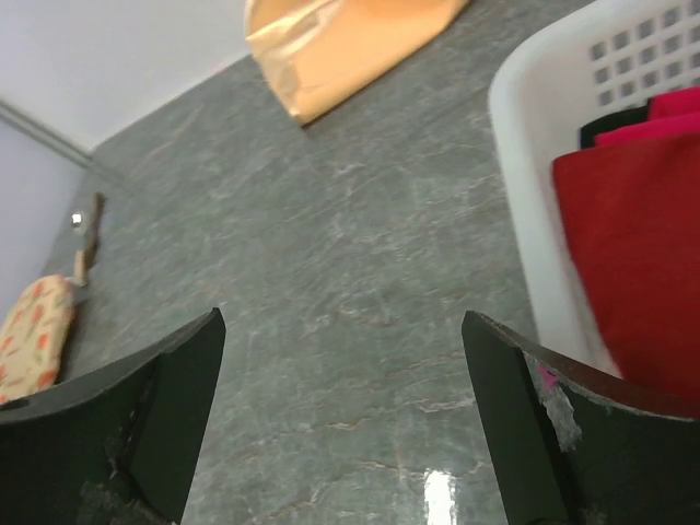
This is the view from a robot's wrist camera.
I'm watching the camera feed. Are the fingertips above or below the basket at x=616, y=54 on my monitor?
Below.
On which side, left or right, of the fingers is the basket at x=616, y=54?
Right.
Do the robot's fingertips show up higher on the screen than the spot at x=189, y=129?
No.
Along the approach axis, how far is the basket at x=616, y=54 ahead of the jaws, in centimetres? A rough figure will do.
13 cm.
